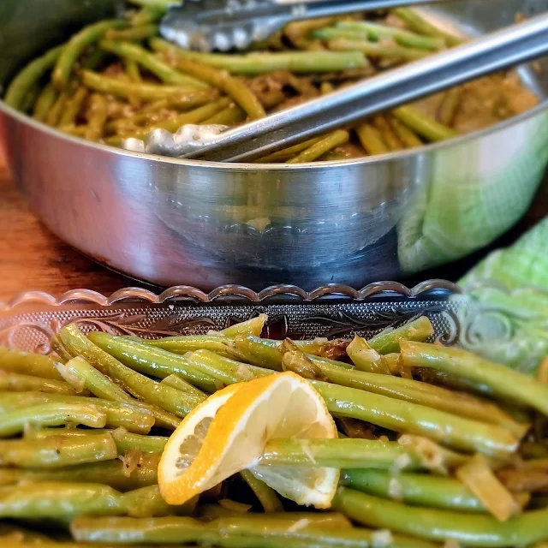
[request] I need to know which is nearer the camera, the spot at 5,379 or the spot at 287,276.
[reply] spot at 5,379
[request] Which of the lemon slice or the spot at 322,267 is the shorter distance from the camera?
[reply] lemon slice
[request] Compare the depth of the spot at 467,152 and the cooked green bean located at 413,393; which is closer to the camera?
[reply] cooked green bean located at 413,393
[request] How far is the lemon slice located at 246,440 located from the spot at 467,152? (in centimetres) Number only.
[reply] 15.7
